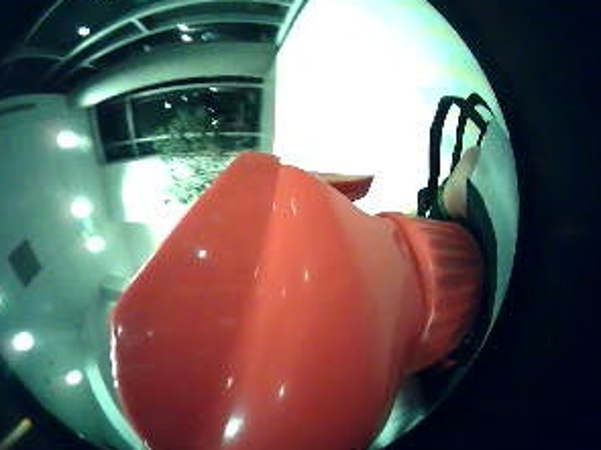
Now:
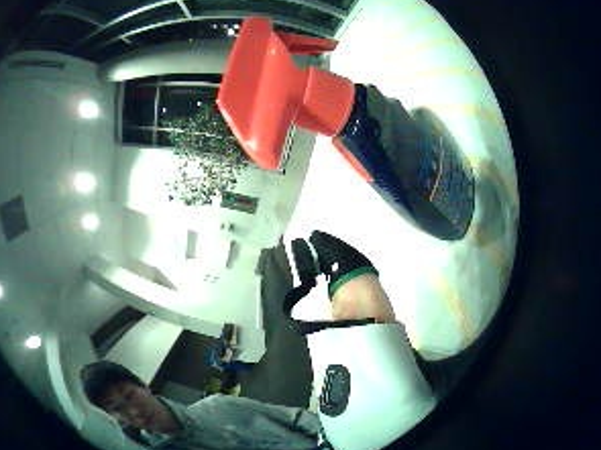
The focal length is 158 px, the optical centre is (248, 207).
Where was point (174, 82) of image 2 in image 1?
[142, 93]
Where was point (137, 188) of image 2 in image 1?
[131, 200]
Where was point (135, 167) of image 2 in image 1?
[124, 182]
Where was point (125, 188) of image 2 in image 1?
[119, 204]
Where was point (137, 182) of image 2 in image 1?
[130, 195]
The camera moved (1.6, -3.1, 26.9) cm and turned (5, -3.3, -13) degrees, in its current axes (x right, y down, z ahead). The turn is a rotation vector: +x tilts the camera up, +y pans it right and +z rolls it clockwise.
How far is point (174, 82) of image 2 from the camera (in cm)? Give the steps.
In image 1: (142, 93)
Lens distortion: too large to triangulate
Depth by eye: about 253.2 cm
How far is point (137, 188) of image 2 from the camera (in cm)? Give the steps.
In image 1: (131, 200)
Lens distortion: too large to triangulate
Depth by eye: about 311.3 cm
